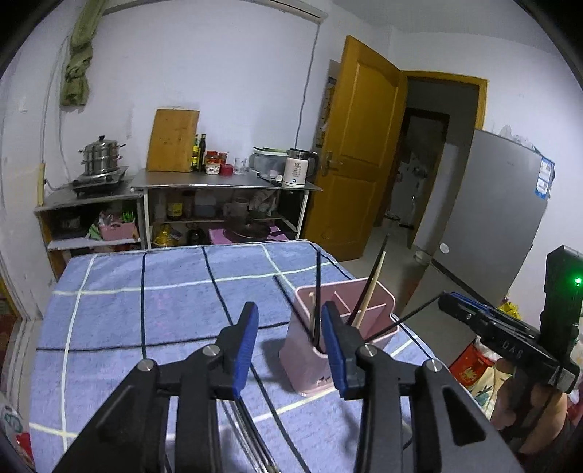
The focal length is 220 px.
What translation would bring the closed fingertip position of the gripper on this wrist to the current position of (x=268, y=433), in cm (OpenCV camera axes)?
(-2.5, 20.4, 8.9)

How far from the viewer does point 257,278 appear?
0.520 m

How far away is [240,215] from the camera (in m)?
1.593

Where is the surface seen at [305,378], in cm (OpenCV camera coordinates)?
(2.4, 17.6, 27.1)

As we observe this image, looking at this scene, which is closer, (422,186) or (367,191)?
(367,191)

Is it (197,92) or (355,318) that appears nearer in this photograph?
(355,318)

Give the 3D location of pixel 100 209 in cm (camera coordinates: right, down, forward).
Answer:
(-106.5, -23.4, 92.9)

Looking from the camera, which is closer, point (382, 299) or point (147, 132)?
point (382, 299)

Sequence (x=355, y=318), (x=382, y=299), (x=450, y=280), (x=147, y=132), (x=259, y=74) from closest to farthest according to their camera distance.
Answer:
(x=355, y=318)
(x=382, y=299)
(x=450, y=280)
(x=147, y=132)
(x=259, y=74)

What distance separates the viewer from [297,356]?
0.920 feet

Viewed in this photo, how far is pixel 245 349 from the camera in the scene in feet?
0.285

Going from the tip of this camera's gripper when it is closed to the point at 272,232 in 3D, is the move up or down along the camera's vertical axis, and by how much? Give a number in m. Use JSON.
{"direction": "up", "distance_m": 0.154}

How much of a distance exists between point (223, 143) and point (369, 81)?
1215mm

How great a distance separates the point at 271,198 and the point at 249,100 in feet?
2.543

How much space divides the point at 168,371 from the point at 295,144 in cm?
187.0

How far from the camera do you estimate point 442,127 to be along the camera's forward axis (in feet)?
7.588

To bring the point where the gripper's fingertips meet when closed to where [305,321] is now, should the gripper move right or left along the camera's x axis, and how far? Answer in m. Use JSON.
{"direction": "right", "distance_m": 0.021}

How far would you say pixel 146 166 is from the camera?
4.080 ft

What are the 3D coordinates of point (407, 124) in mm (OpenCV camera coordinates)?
(1858, -1950, 2719)

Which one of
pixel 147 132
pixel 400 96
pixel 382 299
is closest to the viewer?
pixel 382 299

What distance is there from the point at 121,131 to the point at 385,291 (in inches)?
66.24

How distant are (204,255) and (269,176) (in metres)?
1.080

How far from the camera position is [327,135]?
1386 mm

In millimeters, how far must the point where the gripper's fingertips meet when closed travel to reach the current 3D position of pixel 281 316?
307

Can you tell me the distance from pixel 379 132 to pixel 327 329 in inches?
76.54

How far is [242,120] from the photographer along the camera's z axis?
1408 millimetres

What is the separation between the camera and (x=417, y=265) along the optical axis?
2430 mm
